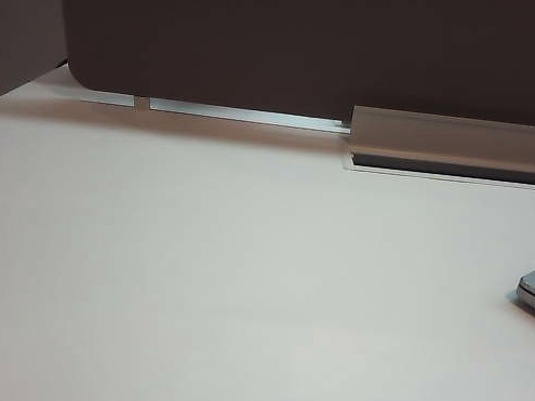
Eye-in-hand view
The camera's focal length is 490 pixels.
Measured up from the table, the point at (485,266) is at 0 mm.
